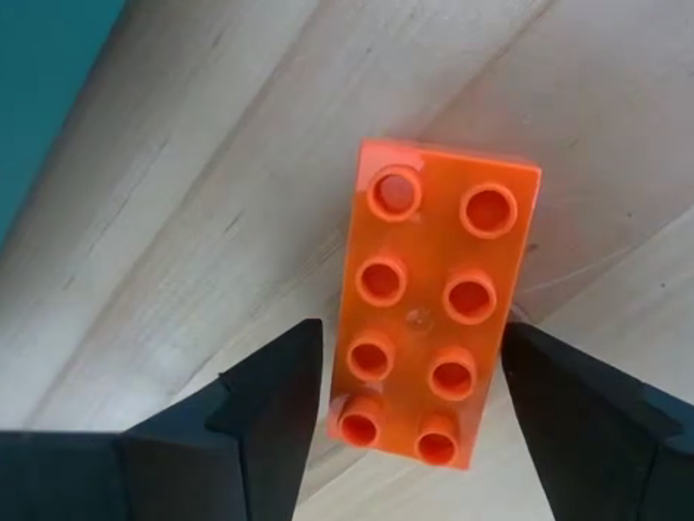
> How far is the point at column 257, row 421 from me, looking through this camera? Tell me briefly.
Close to 6.5 cm.
> How far from the orange eight-stud block at column 433, row 303 is the point at column 21, row 134? Tell me briefly.
Estimated: 8.5 cm.
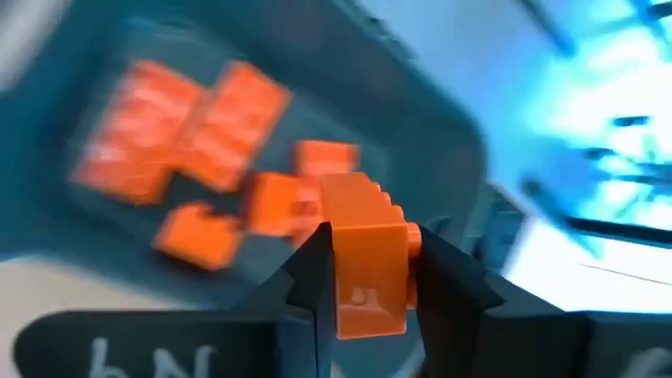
> How far is the orange block at column 366, row 261 from me, looking through this camera? Tell me briefly.
Close to 8.9 cm.
> How far from the point at column 69, row 186 is the orange block at column 366, row 261? Tell me briefly.
Estimated: 16.9 cm.
